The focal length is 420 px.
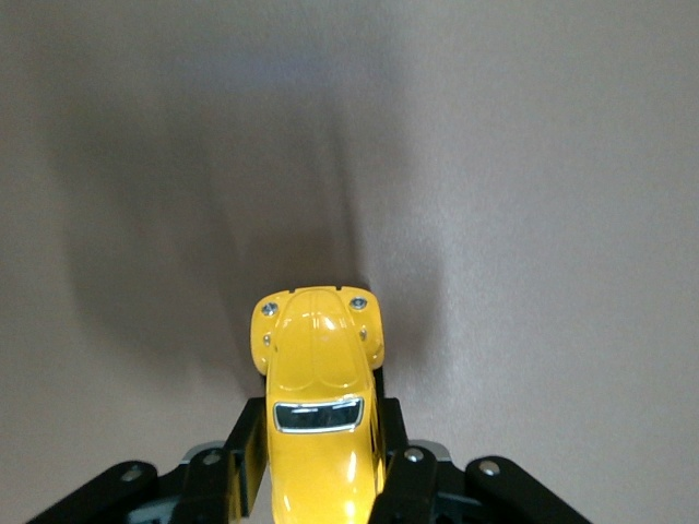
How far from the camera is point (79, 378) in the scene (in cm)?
16.5

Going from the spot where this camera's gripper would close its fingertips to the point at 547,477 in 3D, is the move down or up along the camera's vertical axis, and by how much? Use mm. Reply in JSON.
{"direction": "down", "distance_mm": 29}

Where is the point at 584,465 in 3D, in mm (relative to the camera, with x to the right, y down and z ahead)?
(96, 83, 173)

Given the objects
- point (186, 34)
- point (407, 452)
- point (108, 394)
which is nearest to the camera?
point (407, 452)

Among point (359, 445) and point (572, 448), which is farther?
point (572, 448)

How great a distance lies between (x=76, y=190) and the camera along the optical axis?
0.153 m

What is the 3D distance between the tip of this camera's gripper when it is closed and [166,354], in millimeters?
66

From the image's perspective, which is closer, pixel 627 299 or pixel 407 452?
pixel 407 452

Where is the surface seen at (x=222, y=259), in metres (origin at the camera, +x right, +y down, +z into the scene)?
(-0.048, -0.002, 0.158)

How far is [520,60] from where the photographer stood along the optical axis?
0.481ft

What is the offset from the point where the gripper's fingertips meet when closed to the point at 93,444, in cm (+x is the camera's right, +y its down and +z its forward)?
(-9.5, 1.4, 0.6)

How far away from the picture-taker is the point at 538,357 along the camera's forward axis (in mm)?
165

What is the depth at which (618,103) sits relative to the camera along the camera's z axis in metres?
0.149

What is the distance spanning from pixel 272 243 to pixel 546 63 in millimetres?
116

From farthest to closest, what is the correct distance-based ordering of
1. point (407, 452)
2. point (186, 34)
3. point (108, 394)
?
point (108, 394), point (186, 34), point (407, 452)

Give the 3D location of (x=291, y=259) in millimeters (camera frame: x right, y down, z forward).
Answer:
(-23, -2, 158)

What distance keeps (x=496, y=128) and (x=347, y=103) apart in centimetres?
5.4

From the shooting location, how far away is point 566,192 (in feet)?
0.506

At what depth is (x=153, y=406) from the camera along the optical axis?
0.168m

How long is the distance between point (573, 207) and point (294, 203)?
4.05 inches

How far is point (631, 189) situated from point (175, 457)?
20.6cm

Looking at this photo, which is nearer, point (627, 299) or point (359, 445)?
point (359, 445)

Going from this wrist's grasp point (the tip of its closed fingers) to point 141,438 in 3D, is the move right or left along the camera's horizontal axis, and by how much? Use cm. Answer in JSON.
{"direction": "left", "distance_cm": 7.5}

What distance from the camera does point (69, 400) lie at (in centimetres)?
16.7

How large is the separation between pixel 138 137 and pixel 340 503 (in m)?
0.141

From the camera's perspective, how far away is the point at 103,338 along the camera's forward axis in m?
0.163
